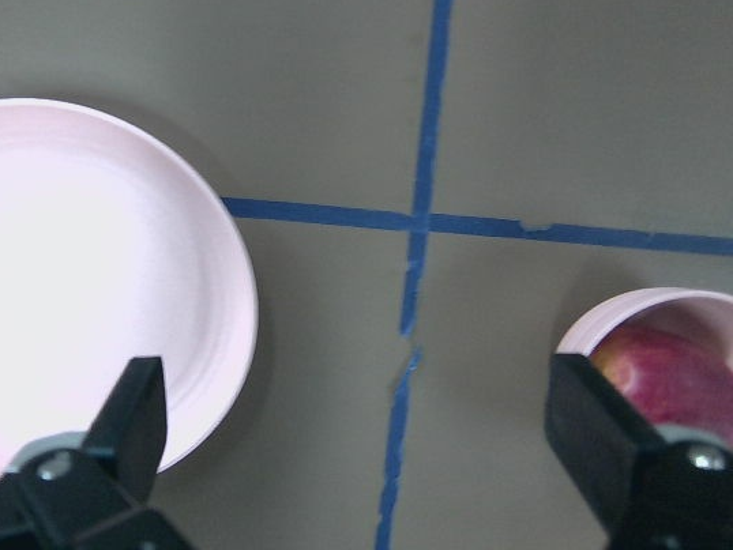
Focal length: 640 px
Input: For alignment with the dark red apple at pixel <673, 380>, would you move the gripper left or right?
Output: right
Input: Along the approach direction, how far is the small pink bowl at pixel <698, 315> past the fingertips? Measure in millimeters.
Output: 166 millimeters
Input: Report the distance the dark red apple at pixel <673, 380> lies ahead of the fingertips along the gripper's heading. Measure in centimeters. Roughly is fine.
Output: 13 centimeters
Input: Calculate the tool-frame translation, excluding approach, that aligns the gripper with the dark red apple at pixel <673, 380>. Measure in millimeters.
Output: 153 millimeters to the right / 61 millimeters down
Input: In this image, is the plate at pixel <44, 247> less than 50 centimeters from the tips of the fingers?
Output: yes
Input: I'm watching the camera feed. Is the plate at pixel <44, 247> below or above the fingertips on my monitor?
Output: above
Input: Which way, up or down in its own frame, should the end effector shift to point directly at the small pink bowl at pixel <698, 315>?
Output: down
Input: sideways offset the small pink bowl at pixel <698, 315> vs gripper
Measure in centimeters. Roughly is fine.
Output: 19 centimeters to the right
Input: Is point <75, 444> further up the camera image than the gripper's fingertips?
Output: no
